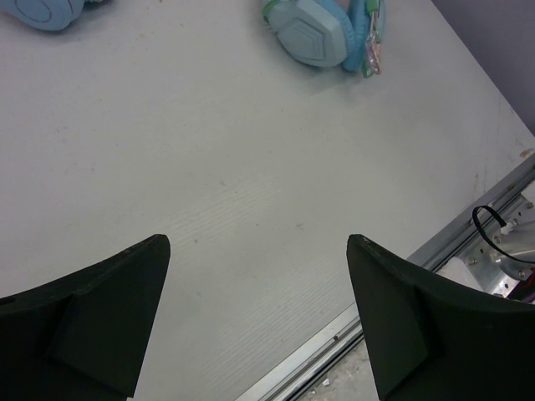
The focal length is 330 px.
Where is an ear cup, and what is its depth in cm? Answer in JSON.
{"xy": [357, 12], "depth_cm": 44.5}
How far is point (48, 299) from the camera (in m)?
0.077
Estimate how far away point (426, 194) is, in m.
0.492
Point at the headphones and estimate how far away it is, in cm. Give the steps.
Position in the image: (322, 35)
Opposite edges: (278, 38), (381, 38)
Size in pixels = 381 - 278 = 103 px
Actual size ≈ 14.6 cm
Depth = focal length × actual size / size in pixels = 330 × 14.6 / 103 = 46.8 cm
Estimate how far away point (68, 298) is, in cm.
7.8
